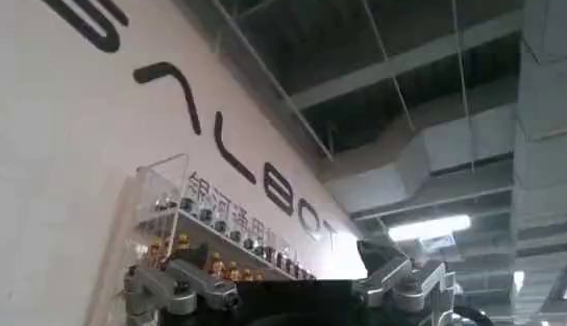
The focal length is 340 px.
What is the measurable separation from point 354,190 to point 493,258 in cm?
199.7

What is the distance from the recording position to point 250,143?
2047 millimetres

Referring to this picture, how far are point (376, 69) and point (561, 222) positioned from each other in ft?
7.833

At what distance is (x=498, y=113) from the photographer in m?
2.570

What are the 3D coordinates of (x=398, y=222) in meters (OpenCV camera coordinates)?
(1.184, 0.614, 3.618)

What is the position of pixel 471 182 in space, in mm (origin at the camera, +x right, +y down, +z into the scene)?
(1666, 175, 3149)

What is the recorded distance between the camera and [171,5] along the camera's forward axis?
1.685m

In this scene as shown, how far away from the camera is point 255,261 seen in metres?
1.358

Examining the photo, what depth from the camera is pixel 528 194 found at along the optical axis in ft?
9.907

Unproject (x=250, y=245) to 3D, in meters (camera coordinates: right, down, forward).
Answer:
(-0.133, 0.327, 1.342)

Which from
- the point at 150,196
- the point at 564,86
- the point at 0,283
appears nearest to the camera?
the point at 0,283

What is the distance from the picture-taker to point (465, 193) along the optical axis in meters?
3.143

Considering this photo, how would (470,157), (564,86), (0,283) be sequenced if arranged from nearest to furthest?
(0,283) → (564,86) → (470,157)

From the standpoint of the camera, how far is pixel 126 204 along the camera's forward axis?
1108 mm

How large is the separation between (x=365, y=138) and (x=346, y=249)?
3.341 feet

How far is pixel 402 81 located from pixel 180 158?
1.940 meters

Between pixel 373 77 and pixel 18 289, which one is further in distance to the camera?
pixel 373 77

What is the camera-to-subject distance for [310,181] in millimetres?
2783

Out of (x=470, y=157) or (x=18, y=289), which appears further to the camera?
(x=470, y=157)

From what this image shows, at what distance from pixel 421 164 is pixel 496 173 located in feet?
2.225

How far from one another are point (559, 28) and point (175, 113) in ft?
6.515

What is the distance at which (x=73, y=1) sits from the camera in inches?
44.22

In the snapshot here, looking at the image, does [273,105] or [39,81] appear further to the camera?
[273,105]
